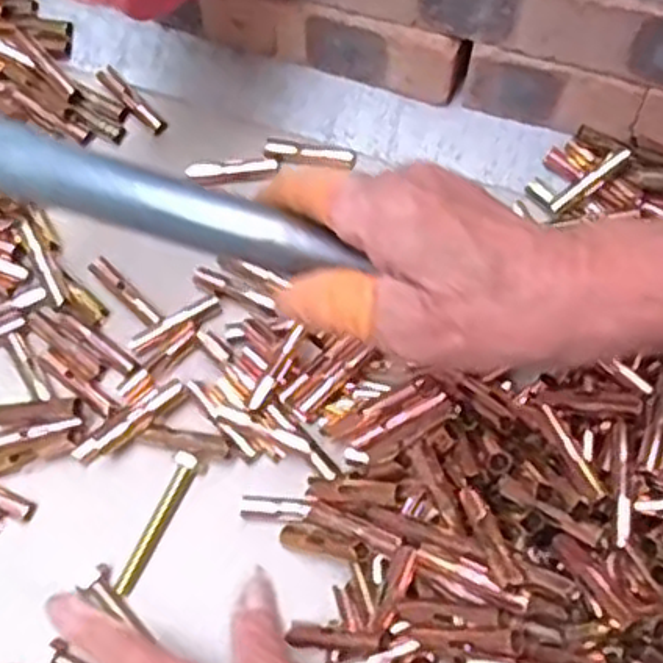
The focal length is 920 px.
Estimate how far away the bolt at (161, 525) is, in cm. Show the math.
Endpoints: (192, 455), (121, 597)
Real size ≈ 7.3 cm
Size in the image = √((192 − 121)² + (597 − 455)²) = 159 px
Depth = focal length × real size ÷ size in the image = 920 × 7.3 ÷ 159 = 42.2 cm
